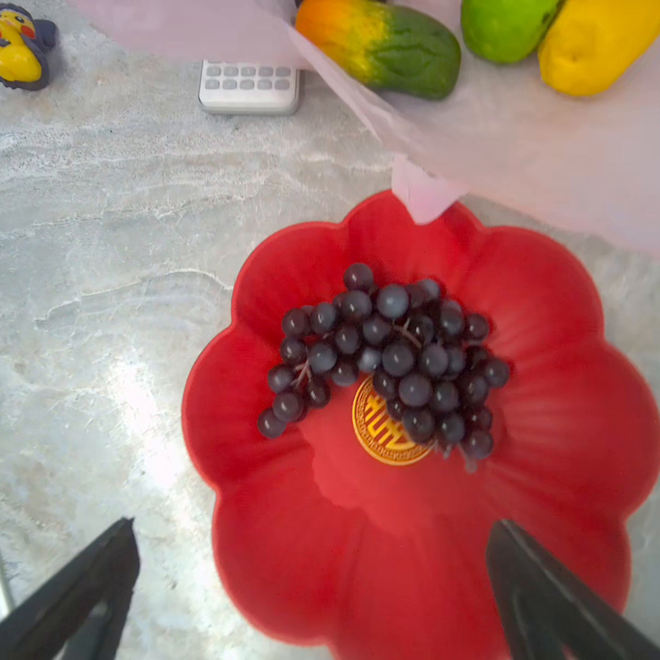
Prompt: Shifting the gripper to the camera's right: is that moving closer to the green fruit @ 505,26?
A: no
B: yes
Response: B

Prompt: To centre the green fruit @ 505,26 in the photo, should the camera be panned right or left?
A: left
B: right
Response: B

